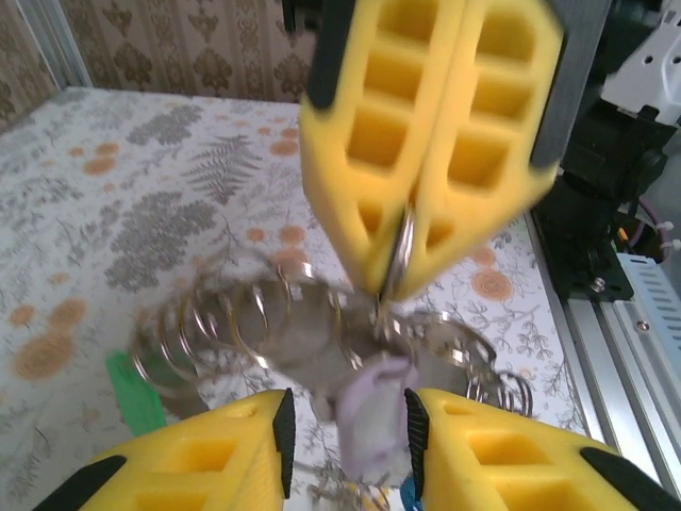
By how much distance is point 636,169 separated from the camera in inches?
13.87

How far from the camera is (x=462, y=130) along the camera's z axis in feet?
0.254

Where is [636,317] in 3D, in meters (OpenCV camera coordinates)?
(0.271, 0.057, 0.380)

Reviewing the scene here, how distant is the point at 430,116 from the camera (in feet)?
0.254

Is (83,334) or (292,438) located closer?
(292,438)

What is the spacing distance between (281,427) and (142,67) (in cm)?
80.0

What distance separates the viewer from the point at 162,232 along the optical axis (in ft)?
1.460

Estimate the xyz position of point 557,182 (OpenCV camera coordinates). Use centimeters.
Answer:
(22.0, -7.6, 42.6)

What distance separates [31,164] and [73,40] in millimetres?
296

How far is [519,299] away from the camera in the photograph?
1.287 feet

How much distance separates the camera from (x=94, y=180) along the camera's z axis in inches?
19.95

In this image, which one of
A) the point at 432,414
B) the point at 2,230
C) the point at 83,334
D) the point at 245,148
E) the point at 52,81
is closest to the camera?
the point at 432,414

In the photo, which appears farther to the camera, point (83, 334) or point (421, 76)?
point (83, 334)

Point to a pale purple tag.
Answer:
(372,410)

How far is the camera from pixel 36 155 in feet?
1.774

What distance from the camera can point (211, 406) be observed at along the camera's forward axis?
31.1 cm

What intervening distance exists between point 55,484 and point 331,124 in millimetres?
321

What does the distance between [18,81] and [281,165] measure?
46.7cm
